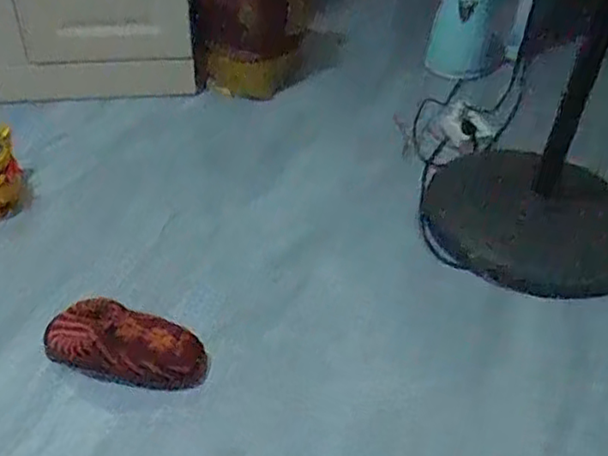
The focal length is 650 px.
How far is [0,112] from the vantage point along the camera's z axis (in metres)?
1.629

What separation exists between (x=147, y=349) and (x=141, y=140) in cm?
94.7

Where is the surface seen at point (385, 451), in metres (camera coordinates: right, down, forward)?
(0.113, 0.311, 0.907)

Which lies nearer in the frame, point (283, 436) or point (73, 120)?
point (283, 436)

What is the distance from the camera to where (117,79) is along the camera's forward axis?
1700mm

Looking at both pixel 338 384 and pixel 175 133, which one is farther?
pixel 175 133

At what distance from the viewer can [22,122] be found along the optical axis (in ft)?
5.406

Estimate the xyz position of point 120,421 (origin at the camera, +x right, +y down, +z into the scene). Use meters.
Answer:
(-0.255, 0.268, 0.893)

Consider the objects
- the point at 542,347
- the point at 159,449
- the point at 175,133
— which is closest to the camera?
the point at 159,449

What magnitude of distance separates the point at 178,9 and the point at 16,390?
1047 millimetres

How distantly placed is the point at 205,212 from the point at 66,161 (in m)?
0.526

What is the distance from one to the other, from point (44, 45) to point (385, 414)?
1235mm

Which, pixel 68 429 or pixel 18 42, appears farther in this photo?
pixel 18 42

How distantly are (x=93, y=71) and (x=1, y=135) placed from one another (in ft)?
1.472

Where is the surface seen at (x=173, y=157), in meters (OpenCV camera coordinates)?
(-0.330, -0.179, 1.634)

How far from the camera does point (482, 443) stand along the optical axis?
889 millimetres

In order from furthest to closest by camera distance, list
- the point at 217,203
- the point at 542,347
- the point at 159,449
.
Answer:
1. the point at 217,203
2. the point at 542,347
3. the point at 159,449

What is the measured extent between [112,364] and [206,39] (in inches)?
41.60

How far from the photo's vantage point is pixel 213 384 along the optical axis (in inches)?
37.07

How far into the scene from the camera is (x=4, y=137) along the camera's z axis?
1.306 meters

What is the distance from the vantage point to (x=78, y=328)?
94.3 centimetres

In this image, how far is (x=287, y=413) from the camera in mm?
915

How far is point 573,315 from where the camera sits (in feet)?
3.422
